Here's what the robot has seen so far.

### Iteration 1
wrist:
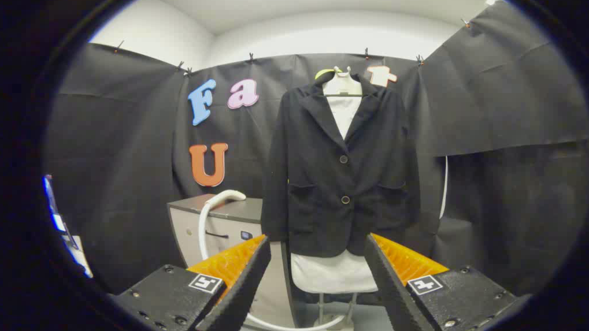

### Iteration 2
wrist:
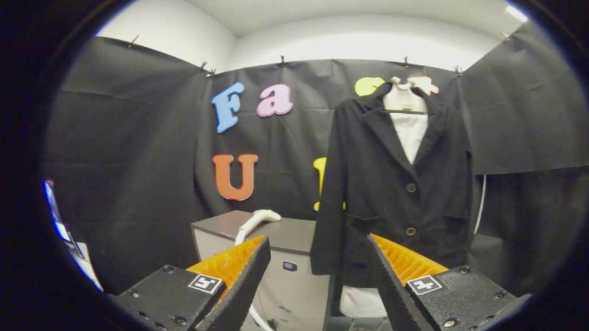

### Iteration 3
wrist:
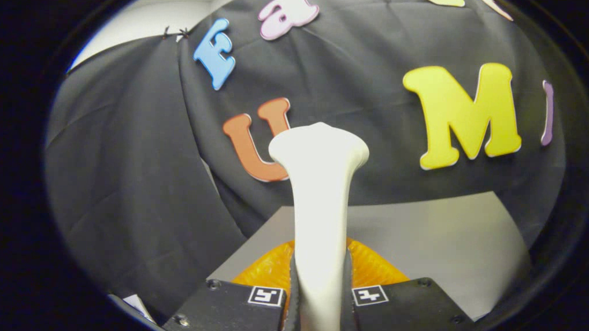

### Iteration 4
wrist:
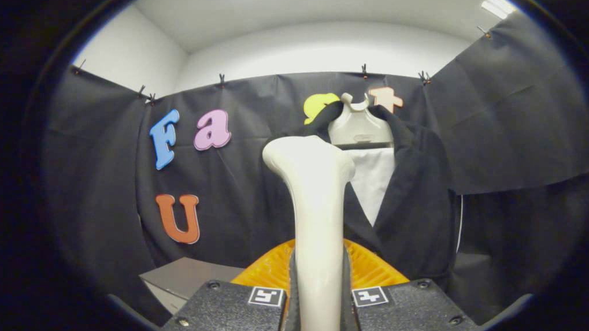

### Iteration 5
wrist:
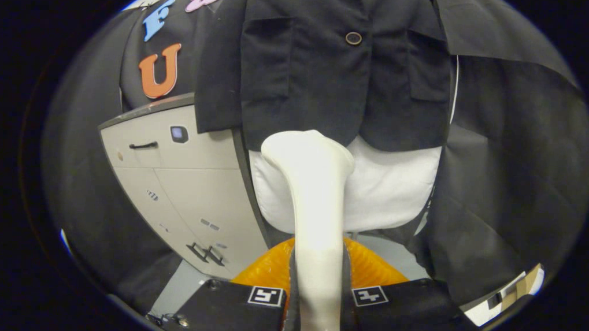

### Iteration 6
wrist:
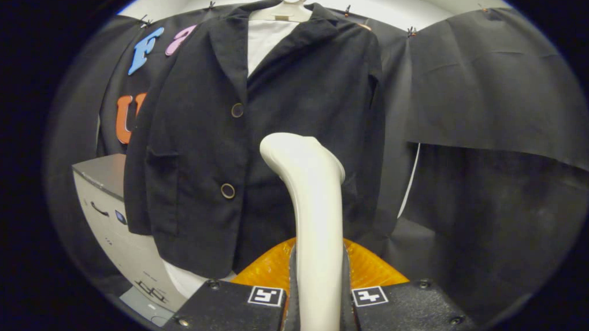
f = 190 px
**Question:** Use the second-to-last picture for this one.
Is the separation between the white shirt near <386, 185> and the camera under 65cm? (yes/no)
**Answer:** Yes

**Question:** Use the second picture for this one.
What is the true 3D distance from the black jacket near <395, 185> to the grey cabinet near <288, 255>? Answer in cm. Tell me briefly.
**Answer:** Approximately 36.4cm.

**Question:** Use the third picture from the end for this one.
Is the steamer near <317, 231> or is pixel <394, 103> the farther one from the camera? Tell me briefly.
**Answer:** Pixel <394, 103>, by depth.

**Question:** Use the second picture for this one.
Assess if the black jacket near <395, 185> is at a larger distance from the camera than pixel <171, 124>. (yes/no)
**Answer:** No

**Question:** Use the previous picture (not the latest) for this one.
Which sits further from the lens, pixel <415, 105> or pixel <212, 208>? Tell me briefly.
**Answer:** Pixel <212, 208> is further.

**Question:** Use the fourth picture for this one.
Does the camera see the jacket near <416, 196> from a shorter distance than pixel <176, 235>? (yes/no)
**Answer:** Yes

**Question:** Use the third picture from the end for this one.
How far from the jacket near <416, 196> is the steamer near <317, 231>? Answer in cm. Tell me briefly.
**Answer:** They're about 28.9cm apart.

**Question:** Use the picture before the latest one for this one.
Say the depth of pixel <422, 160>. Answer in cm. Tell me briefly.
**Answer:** Looks like 30.1cm.

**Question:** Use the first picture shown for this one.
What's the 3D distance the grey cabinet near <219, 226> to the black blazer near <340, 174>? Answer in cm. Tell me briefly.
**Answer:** 46.2cm

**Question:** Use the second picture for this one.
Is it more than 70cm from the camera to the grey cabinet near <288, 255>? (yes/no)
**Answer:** No

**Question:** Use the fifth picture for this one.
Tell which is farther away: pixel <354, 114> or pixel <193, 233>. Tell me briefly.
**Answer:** That would be pixel <193, 233>.

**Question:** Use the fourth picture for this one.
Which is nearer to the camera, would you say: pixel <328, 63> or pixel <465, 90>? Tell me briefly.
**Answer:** Pixel <465, 90> is in front.

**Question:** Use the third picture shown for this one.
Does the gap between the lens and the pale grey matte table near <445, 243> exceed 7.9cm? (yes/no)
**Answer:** Yes

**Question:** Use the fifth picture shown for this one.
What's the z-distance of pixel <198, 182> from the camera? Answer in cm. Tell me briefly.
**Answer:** The camera is 40.8cm from pixel <198, 182>.

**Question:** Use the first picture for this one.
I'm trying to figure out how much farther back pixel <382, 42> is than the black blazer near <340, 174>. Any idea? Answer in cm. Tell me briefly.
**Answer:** By about 51.6cm.

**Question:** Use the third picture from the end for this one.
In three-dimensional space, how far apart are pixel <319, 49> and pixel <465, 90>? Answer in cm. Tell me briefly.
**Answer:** 96.5cm

